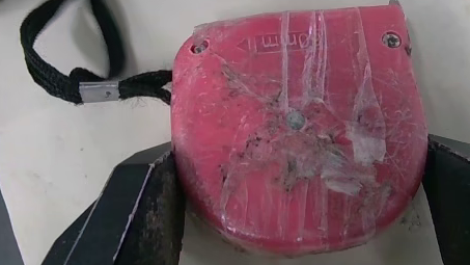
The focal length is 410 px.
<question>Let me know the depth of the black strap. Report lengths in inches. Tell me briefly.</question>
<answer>Seen from the camera, the black strap lies at a depth of 4.2 in.</answer>
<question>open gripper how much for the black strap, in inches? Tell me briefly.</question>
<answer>The black strap is approximately 1.1 in in width.</answer>
